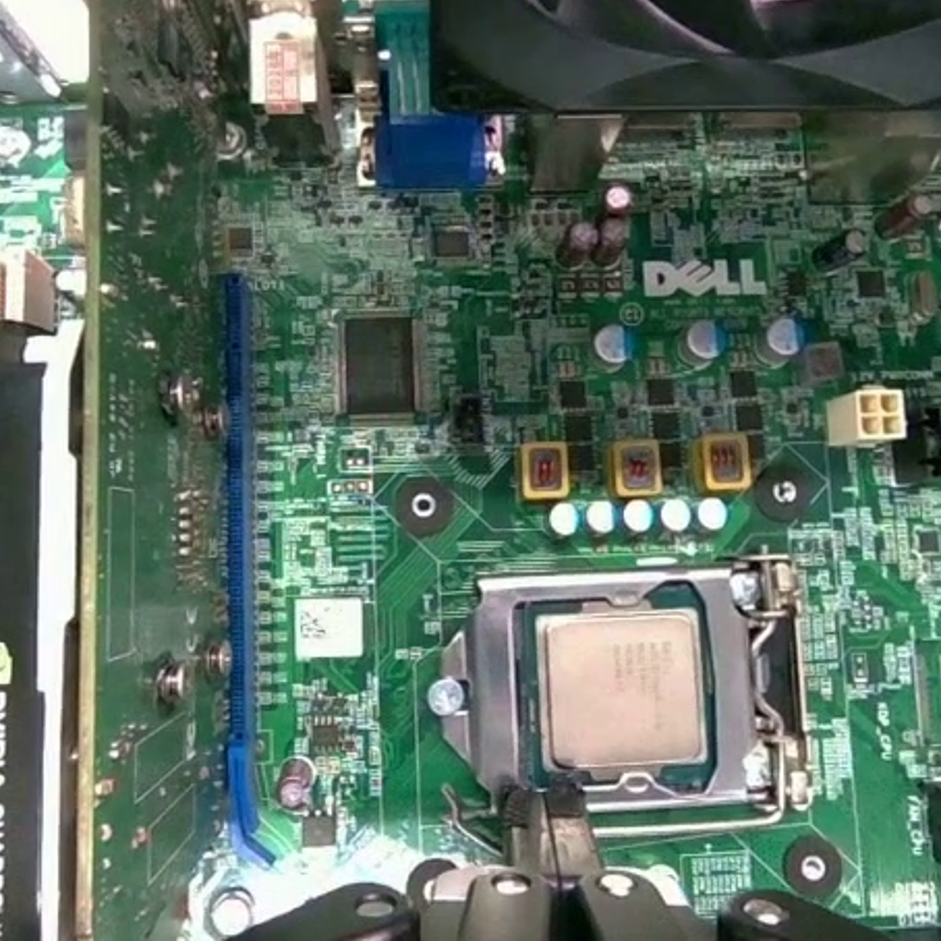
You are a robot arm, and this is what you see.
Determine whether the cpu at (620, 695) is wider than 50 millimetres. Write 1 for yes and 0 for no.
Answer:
0
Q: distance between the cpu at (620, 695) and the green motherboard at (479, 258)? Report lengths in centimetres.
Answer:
9.4 centimetres
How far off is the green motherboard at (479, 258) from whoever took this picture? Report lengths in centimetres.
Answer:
17.4 centimetres
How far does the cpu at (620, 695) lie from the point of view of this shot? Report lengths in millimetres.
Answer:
160 millimetres
